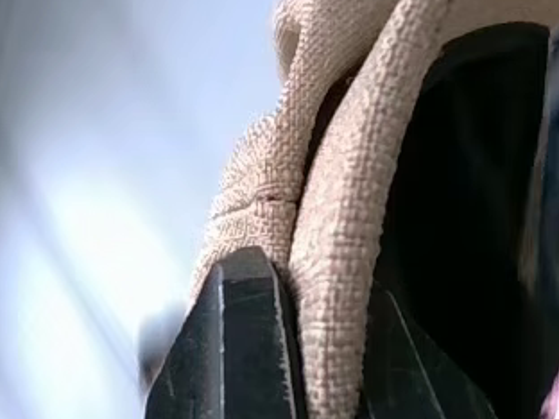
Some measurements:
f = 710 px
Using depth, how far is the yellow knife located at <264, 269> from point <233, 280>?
I can't see the yellow knife here.
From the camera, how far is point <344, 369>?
approximately 7.0 cm
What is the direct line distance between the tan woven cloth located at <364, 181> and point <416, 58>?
approximately 1.5 cm
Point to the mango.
I can't spot any mango.
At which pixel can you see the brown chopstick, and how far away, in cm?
There isn't a brown chopstick in this view.
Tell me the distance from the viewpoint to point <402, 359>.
approximately 7.2 cm
